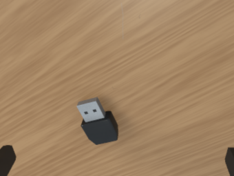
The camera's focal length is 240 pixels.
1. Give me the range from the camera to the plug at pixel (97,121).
0.135m
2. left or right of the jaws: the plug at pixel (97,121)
Left
